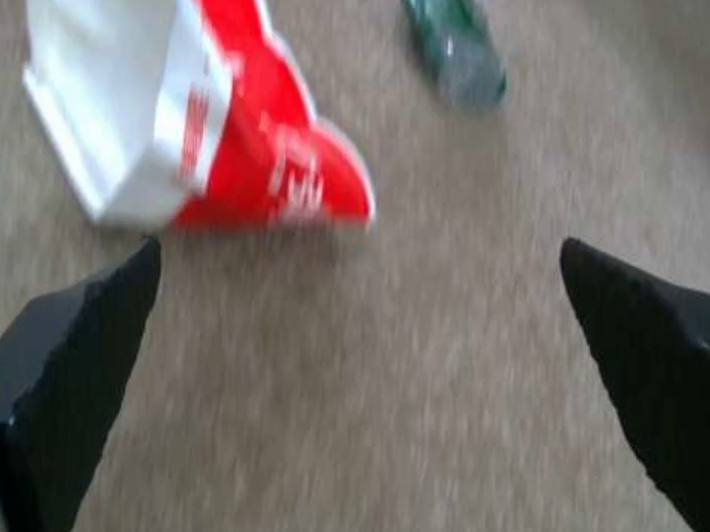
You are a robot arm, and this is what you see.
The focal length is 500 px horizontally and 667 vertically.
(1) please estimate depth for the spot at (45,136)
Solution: 18.3 centimetres from the camera.
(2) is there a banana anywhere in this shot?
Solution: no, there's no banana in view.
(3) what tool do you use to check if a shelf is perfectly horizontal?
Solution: a spirit level
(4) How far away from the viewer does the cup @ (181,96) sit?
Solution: Maybe 15.4 centimetres.
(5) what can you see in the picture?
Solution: a crumpled red and white container, a green bottle-like item, carpet, two black gripper fingers
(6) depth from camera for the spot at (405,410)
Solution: Somewhere near 21.7 centimetres.
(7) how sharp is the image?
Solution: pretty blurry, with motion blur
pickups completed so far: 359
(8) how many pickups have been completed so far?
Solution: 359 pickups
